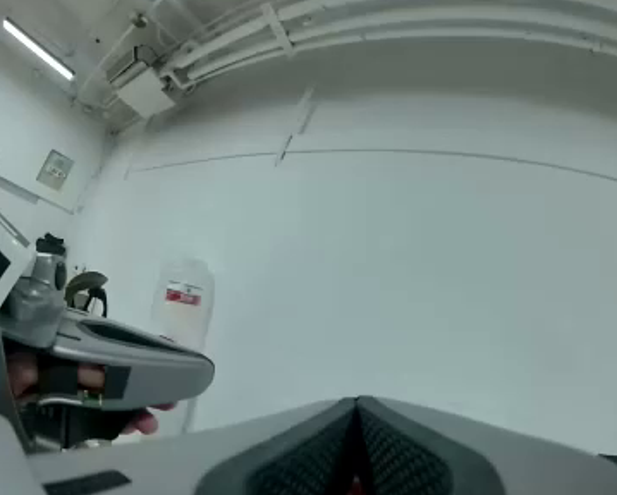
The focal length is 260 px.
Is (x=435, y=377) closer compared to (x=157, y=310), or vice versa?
(x=435, y=377)

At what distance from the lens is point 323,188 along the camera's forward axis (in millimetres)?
1386

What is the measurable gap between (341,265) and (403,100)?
1.072 metres

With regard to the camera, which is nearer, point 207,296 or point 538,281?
point 538,281

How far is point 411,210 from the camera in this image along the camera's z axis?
3.599 ft

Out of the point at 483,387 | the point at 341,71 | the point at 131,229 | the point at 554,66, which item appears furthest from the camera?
the point at 131,229

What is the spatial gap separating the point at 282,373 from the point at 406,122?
144.5 centimetres

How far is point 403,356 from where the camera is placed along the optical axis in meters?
0.890

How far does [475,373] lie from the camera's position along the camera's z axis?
73.7 centimetres

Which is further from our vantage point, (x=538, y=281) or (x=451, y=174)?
(x=451, y=174)

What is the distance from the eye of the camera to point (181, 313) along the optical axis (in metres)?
1.312

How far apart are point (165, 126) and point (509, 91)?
357.4cm

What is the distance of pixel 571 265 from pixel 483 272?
14.35 inches

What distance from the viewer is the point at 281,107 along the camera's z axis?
1.903 metres

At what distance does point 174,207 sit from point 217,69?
1.164 m

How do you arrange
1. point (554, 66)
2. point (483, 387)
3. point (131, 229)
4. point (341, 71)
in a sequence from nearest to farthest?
point (483, 387) → point (554, 66) → point (341, 71) → point (131, 229)

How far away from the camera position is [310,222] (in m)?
1.342

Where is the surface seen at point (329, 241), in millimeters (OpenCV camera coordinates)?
(98, -29, 1243)

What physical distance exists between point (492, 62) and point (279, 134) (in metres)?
1.488

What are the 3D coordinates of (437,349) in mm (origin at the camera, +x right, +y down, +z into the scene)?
(473, 383, 837)

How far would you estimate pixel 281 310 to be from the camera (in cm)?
123.4

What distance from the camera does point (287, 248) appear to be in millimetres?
1350

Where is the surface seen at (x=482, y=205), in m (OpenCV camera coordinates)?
(0.733, -0.194, 0.945)
